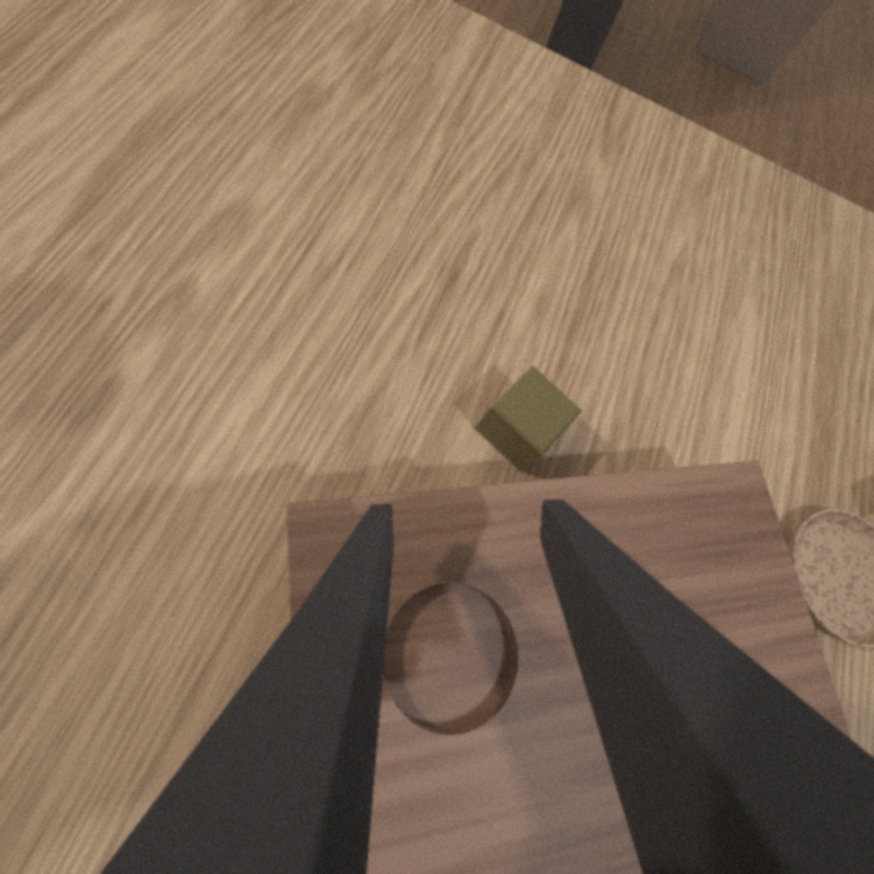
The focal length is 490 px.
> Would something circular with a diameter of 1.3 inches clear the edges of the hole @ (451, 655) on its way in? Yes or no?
yes
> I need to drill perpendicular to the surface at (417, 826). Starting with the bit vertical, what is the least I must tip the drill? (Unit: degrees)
about 0 degrees
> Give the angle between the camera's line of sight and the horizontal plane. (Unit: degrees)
about 68 degrees
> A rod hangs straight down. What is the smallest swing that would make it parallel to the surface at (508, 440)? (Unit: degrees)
about 0 degrees
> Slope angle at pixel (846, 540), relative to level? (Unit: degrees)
about 1 degree
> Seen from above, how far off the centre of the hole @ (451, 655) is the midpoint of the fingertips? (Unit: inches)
about 1.5 inches
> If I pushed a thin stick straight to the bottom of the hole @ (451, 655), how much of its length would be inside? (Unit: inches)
about 0.3 inches
